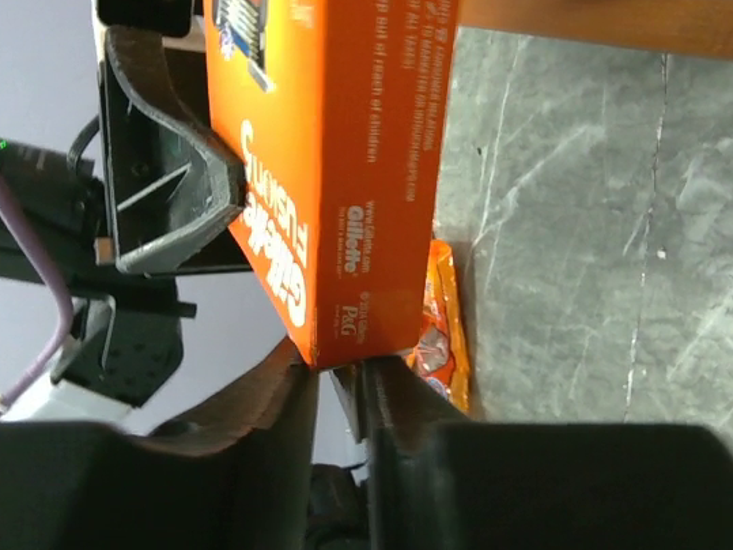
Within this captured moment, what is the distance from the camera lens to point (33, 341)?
2.235 feet

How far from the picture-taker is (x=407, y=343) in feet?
0.36

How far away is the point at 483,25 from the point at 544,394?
0.24 m

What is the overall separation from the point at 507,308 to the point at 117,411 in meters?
0.27

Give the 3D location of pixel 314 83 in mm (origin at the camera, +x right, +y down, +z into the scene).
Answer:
(-8, -31, 85)

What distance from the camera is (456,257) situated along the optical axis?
1.452 feet

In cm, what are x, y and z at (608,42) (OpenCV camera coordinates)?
(10.8, -10.3, 23.5)

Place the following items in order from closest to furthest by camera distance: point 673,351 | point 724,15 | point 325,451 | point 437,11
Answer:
point 437,11 < point 724,15 < point 673,351 < point 325,451

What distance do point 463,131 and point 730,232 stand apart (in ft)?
0.72

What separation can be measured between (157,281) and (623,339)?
10.34 inches

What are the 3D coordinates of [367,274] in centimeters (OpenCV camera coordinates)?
(0.0, 0.0, 10.0)

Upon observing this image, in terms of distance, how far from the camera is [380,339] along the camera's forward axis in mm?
108

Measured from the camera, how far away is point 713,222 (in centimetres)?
22.2

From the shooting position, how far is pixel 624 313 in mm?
276

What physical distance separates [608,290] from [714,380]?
0.222ft

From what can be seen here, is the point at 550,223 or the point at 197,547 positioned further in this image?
the point at 550,223

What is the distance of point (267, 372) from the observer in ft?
0.34

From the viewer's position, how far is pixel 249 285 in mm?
747

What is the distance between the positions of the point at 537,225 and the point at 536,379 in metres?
0.10

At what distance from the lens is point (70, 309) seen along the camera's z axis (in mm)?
303

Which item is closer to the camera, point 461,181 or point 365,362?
point 365,362

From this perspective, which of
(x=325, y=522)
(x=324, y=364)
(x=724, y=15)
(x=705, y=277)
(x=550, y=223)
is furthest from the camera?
(x=325, y=522)

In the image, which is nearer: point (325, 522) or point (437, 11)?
point (437, 11)
